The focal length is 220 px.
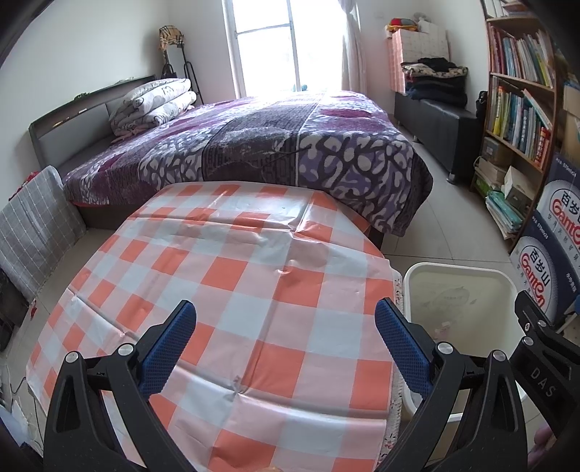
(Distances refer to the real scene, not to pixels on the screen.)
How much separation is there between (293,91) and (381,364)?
270.8 cm

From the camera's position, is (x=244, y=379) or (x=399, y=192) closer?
(x=244, y=379)

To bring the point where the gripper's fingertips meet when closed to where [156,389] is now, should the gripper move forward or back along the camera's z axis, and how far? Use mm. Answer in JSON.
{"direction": "back", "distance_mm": 71}

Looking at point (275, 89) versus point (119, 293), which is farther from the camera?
point (275, 89)

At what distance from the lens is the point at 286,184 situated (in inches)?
20.53

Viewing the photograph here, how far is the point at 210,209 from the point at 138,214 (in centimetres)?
21.8

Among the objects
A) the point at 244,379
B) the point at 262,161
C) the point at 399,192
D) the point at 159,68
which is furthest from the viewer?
the point at 159,68

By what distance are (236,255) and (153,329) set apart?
0.26 meters

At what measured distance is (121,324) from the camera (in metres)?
0.25

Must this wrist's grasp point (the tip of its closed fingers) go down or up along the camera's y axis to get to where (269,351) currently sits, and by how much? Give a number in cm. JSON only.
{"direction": "down", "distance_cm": 8.8}

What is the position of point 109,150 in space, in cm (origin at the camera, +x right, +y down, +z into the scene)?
(-126.5, -64.9, 113.4)

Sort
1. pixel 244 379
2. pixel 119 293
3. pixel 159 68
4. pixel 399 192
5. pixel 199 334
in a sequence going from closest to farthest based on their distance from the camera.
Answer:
pixel 244 379, pixel 199 334, pixel 119 293, pixel 399 192, pixel 159 68

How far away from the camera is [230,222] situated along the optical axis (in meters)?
0.39

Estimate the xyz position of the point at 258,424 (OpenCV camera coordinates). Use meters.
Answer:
(-0.026, 0.179, 0.161)

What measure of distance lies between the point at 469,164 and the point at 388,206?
0.88m

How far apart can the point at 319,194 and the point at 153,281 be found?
1.192 feet

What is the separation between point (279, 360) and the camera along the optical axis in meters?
0.22

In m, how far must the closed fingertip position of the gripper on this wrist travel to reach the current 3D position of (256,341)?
0.14

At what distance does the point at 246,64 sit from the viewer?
6.516ft

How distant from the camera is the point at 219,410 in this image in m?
0.17

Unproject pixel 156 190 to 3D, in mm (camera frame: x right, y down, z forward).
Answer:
(-431, -169, 646)

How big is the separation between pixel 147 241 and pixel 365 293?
16.01 inches

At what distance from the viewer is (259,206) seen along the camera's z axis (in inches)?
16.81

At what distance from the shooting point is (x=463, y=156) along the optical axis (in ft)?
2.67

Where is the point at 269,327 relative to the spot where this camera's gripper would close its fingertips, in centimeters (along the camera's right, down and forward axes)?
(-1.9, 6.6, 11.6)

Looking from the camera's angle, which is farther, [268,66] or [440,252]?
[268,66]

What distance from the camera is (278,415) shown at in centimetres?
16.8
